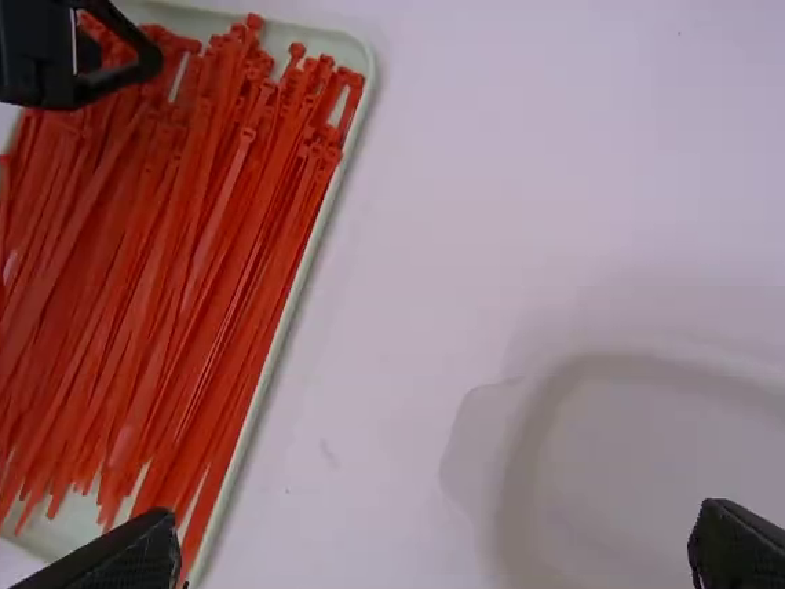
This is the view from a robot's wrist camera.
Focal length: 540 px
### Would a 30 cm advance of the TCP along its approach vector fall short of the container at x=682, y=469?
no

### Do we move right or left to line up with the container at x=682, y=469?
right

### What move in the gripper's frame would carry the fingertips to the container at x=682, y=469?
right 12.1 cm / down 10.3 cm / forward 14.2 cm

